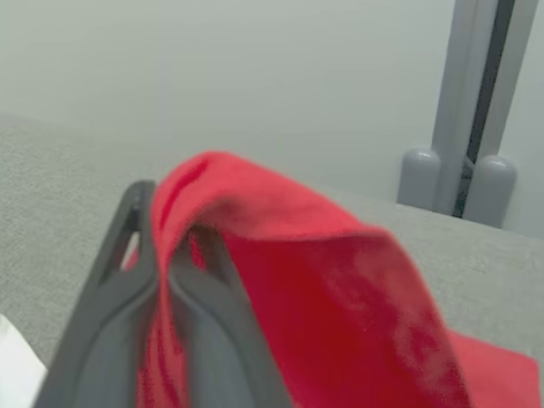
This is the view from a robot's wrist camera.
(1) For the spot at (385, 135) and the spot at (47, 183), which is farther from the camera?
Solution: the spot at (385, 135)
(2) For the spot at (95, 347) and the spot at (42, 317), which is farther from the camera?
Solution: the spot at (42, 317)
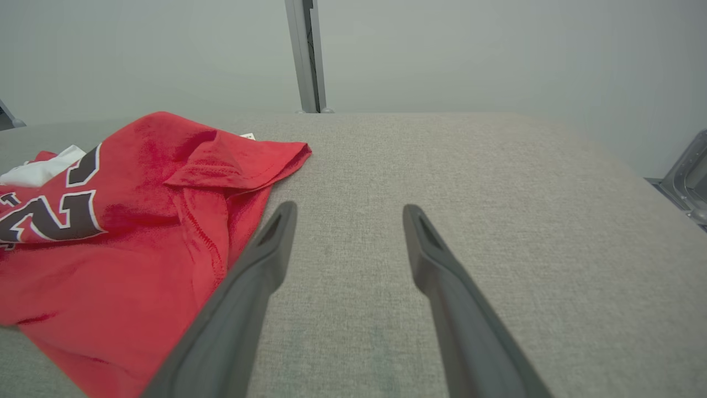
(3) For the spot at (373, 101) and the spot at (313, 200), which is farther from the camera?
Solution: the spot at (373, 101)
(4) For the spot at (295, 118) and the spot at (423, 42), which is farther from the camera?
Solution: the spot at (423, 42)
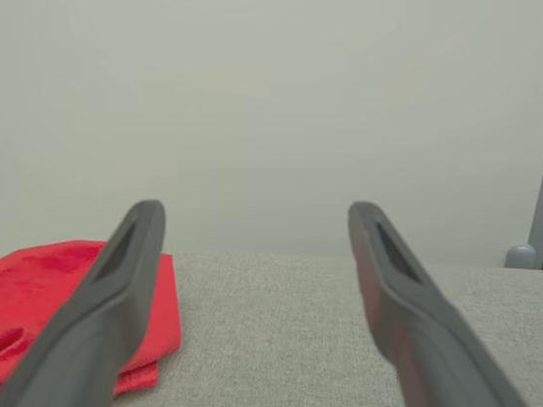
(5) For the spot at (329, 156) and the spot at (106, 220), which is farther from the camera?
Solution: the spot at (106, 220)
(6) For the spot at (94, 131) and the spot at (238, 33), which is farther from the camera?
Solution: the spot at (94, 131)
